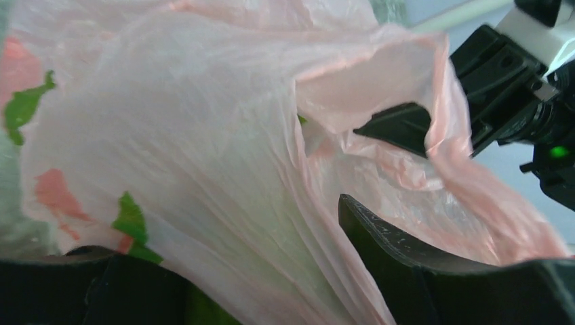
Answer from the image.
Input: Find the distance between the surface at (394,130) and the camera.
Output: 23.5 cm
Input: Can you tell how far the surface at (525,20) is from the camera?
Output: 21.4 cm
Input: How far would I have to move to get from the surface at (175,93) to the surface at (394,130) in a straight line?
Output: 17.9 cm
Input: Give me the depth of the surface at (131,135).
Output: 22.0 cm
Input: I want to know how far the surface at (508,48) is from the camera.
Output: 20.5 cm
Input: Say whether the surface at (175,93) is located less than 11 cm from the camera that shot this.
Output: no
